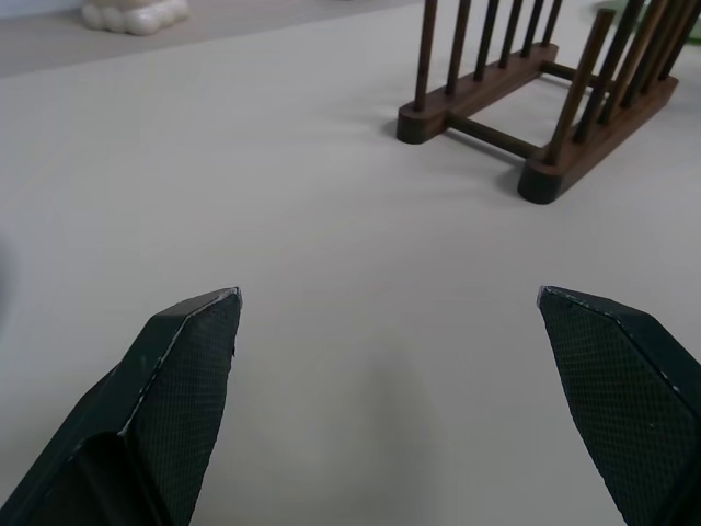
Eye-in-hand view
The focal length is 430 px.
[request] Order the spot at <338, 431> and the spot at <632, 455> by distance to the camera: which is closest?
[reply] The spot at <632, 455>
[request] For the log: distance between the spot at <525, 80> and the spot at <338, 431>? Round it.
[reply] Approx. 35 cm
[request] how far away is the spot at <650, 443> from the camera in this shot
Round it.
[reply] Approx. 7 cm
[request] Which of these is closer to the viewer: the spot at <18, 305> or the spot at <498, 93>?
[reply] The spot at <18, 305>
